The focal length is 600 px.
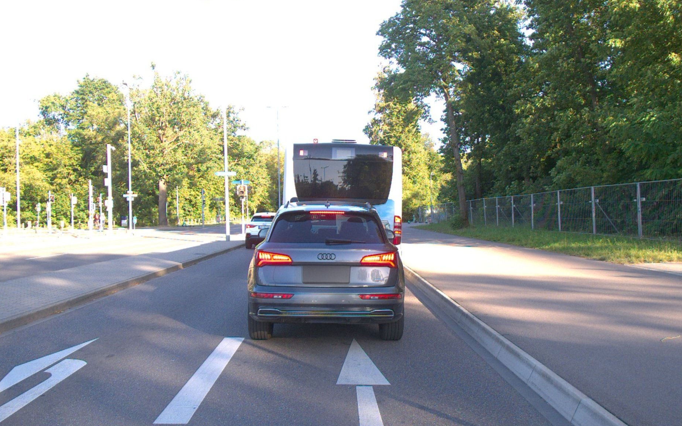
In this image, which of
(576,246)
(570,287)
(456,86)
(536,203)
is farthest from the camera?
(456,86)

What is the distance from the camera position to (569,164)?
2803cm

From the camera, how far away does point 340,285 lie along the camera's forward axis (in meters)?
6.55

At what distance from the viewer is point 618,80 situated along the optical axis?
2273cm

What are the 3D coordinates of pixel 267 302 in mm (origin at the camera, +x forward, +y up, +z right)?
(6577, -939, -805)

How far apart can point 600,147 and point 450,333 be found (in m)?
22.4

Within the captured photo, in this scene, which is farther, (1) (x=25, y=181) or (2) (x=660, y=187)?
(1) (x=25, y=181)

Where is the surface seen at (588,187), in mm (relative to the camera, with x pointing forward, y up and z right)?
(26274, 1086, 10934)

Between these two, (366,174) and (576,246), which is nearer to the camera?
(366,174)

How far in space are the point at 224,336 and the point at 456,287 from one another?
498cm

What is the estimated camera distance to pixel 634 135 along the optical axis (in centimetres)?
2038

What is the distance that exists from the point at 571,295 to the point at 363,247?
4476 mm

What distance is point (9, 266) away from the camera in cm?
1730

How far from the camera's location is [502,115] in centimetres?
3918

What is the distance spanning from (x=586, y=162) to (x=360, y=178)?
19111mm

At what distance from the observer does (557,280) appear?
1119cm

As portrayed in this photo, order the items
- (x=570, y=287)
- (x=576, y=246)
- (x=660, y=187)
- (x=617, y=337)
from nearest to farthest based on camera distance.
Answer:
(x=617, y=337) → (x=570, y=287) → (x=576, y=246) → (x=660, y=187)

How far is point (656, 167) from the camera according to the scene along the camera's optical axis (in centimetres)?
2122

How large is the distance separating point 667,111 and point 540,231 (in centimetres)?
787

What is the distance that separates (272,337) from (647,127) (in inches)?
640

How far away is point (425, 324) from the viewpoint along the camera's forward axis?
8.31 metres

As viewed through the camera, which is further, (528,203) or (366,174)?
(528,203)

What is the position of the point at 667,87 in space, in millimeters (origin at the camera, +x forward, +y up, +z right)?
(20190, 4090, 11130)
